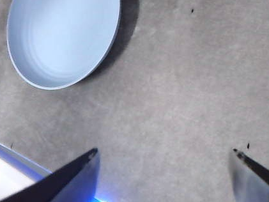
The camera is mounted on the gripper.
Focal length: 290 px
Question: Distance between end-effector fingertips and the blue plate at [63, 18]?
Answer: 360 mm

